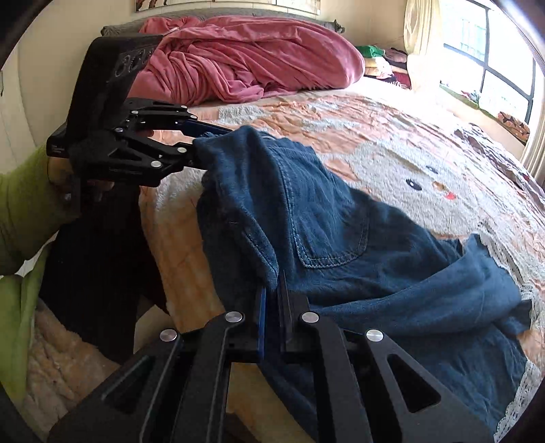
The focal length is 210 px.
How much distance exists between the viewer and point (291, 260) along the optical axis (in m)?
0.13

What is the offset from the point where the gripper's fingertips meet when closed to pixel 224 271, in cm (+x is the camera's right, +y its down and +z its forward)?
(-3.2, -0.4, 0.8)

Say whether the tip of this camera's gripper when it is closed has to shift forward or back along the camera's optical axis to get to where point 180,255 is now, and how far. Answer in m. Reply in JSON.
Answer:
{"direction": "forward", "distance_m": 0.051}

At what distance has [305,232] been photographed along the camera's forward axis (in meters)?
0.15

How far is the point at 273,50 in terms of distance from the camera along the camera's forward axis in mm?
564

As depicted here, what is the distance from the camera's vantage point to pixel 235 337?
0.07m

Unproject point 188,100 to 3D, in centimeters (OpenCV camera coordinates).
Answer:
(-26.0, -39.2, 54.3)

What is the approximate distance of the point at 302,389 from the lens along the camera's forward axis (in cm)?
9.1

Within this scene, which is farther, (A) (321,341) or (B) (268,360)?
(B) (268,360)

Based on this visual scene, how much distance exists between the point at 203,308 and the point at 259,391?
76 mm

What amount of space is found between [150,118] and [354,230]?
0.706 feet

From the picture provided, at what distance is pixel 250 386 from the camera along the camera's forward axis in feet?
0.36

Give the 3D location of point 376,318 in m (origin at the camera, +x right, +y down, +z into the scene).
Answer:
(0.072, 0.065, 0.119)

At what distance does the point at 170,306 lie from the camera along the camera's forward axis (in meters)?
0.17

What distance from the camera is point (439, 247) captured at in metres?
0.15

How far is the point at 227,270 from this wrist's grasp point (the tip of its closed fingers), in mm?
31

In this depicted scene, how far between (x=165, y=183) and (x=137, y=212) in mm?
64

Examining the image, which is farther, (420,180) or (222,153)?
(420,180)

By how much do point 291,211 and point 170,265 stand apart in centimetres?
12.7

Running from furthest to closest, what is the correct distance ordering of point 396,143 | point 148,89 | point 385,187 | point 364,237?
point 148,89 → point 396,143 → point 385,187 → point 364,237

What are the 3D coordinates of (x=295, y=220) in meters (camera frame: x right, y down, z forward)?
(0.017, -0.003, 0.144)

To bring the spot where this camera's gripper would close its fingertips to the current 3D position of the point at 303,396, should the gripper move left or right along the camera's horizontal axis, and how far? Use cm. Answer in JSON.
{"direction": "right", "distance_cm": 1.8}

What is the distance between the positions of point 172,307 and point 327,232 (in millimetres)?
151

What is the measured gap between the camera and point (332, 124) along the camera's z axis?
15.94 inches

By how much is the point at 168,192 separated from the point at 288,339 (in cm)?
22.7

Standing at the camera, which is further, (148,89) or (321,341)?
(148,89)

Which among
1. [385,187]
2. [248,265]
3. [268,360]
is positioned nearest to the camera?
[268,360]
